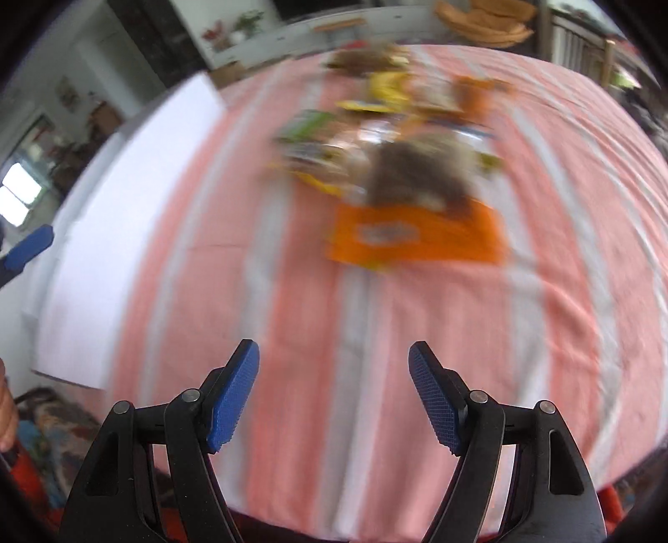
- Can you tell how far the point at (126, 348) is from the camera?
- 210 mm
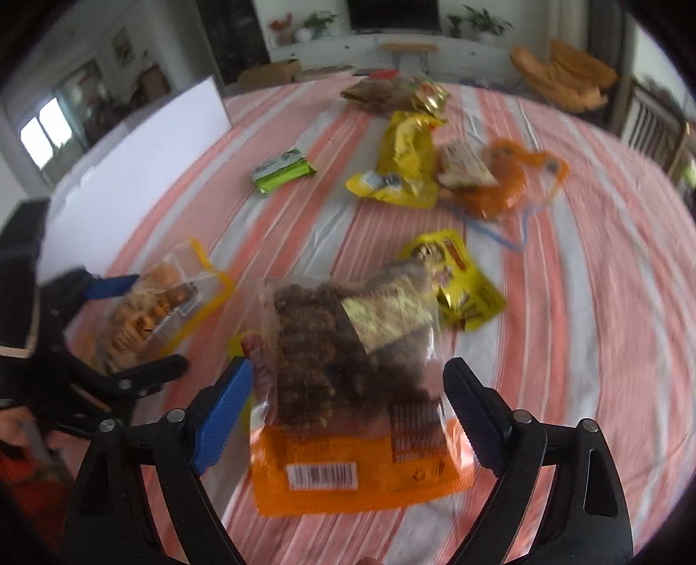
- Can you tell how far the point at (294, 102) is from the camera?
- 366 mm
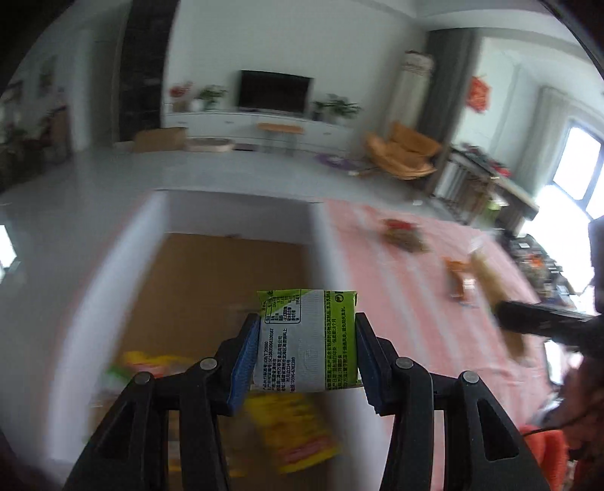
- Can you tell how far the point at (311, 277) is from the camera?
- 382 mm
